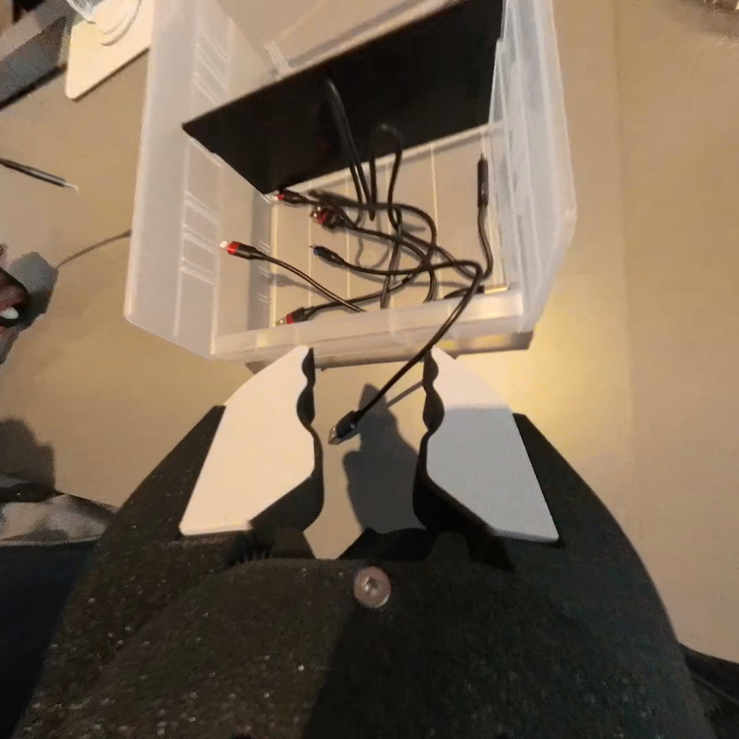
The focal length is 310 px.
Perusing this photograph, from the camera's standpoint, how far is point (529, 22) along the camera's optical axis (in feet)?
0.379

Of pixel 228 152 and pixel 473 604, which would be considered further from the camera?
pixel 228 152

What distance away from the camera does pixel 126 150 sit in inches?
14.80

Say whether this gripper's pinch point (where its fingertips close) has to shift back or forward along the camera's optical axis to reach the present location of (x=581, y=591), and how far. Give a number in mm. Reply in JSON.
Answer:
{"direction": "back", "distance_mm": 91}

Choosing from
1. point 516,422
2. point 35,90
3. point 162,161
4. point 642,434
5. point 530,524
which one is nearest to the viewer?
point 530,524

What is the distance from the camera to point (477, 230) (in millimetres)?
207

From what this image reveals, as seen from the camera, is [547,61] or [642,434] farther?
[642,434]

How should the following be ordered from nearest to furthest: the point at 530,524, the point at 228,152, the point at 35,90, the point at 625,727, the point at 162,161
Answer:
the point at 625,727, the point at 530,524, the point at 162,161, the point at 228,152, the point at 35,90

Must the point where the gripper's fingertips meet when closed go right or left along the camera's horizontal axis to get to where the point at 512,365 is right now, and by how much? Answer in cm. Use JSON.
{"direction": "right", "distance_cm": 8.7}

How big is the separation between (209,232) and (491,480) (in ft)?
0.771

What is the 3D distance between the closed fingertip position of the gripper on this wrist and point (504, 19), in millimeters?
176

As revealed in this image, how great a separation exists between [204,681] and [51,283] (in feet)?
1.816

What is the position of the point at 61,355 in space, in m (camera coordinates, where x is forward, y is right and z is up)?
(0.372, -0.369, 0.017)

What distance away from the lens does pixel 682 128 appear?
0.576 feet

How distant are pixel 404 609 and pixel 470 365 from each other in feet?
0.549

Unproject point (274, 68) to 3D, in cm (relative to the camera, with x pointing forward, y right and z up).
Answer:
(28.9, -8.9, 28.0)

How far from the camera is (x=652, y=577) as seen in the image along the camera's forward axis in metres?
0.155

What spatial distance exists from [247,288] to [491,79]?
0.206m

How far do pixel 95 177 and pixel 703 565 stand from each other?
658mm

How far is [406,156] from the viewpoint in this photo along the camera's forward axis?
234 millimetres

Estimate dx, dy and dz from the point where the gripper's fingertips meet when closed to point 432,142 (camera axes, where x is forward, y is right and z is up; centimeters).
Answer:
(8.3, 4.6, 15.8)

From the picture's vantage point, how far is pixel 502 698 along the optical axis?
0.040 meters

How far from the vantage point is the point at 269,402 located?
3.67 inches

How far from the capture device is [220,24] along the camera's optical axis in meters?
0.242

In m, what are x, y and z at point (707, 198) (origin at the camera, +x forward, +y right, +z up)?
(0.167, 0.182, 0.092)

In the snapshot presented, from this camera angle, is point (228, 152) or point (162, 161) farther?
point (228, 152)
